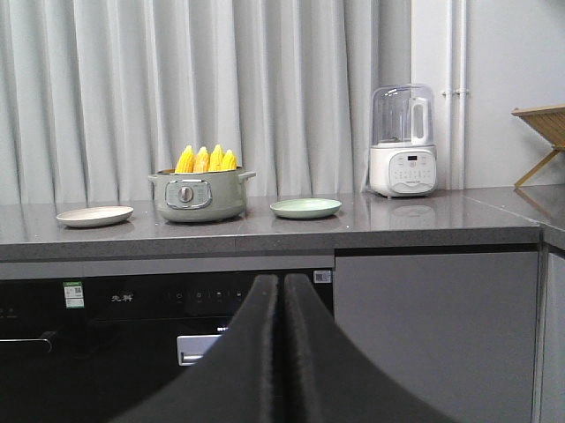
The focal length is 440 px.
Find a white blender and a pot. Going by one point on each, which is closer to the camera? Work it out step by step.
White blender: at (403, 149), depth ≈ 139.6 cm
Pot: at (208, 196), depth ≈ 110.3 cm
Comparison: 110.3 < 139.6
Closer to the camera: pot
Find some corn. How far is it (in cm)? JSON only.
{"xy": [185, 163], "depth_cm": 125.5}
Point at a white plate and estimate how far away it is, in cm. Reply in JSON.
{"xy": [93, 216], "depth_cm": 126.1}
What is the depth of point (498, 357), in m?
1.04
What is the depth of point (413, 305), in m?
1.03
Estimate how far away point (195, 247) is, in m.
1.01
